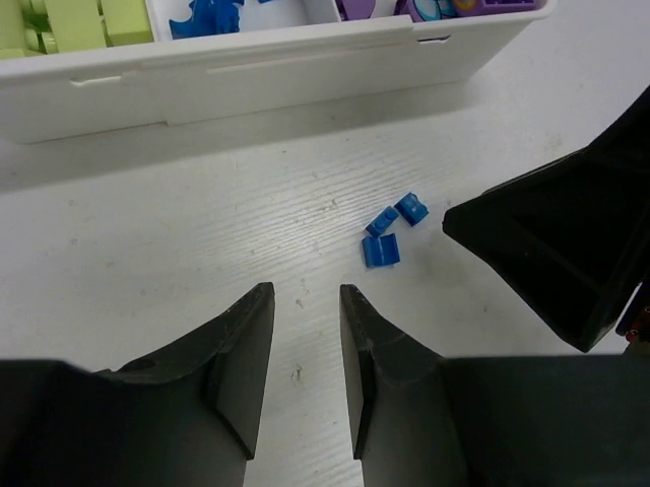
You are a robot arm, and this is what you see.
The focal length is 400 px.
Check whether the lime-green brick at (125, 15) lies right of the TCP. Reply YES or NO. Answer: NO
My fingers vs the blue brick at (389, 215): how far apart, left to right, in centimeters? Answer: right 3.9
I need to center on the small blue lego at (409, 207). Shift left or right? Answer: right
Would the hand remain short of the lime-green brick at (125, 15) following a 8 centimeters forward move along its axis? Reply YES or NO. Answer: YES
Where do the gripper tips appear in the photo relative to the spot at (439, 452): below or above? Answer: above
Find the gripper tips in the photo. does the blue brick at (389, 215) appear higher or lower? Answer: higher
